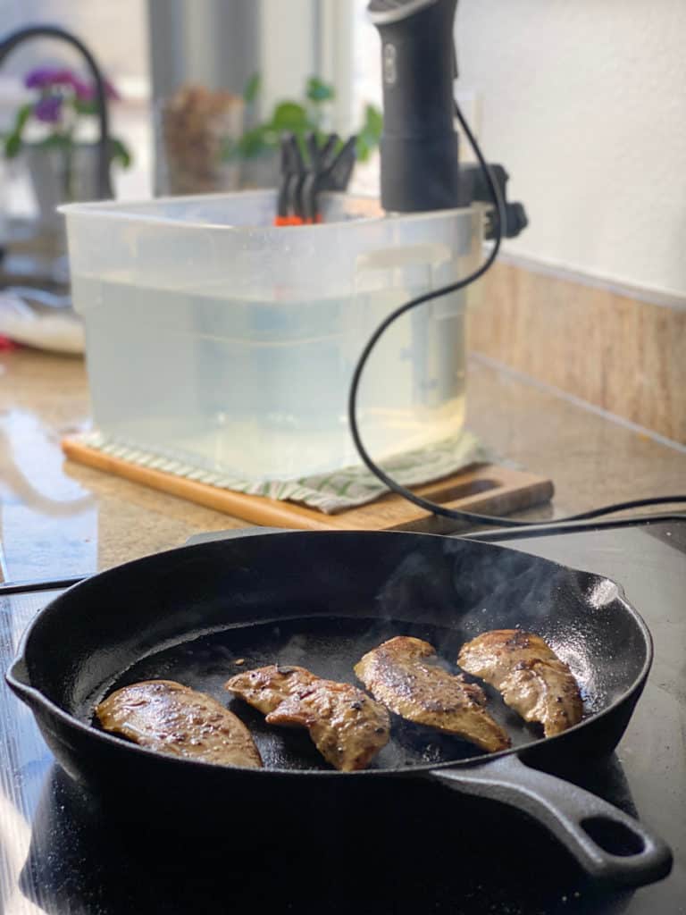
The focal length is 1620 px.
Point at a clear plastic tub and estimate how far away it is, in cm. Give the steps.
Pixel: (267, 330)
Endpoints: (84, 318), (461, 337)
Size in the image = sqrt((461 - 84)**2 + (337 - 318)**2) = 377 px
Real size ~ 27.0 cm
Depth = focal length * real size / size in the image = 1620 * 27.0 / 377 = 116.0 cm
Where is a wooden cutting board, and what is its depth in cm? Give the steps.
Pixel: (363, 518)
Endpoints: (62, 449), (545, 499)
Size in the image = sqrt((545 - 62)**2 + (499 - 449)**2) = 486 px
Real size ~ 34.4 cm
Depth = focal length * real size / size in the image = 1620 * 34.4 / 486 = 114.7 cm
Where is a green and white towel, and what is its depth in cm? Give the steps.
Pixel: (320, 485)
Endpoints: (79, 437), (489, 459)
Size in the image = sqrt((489 - 79)**2 + (459 - 437)**2) = 411 px
Real size ~ 29.5 cm
Depth = focal length * real size / size in the image = 1620 * 29.5 / 411 = 116.3 cm
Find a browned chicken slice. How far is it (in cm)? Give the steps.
Pixel: (318, 712)
Endpoints: (238, 674), (386, 743)
Size in the image = sqrt((386 - 238)**2 + (743 - 674)**2) = 163 px
Real size ~ 8.0 cm
Depth = focal length * real size / size in the image = 1620 * 8.0 / 163 = 79.5 cm
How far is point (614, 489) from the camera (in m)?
1.194
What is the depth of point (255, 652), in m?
0.898
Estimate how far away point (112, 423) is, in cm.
125.1
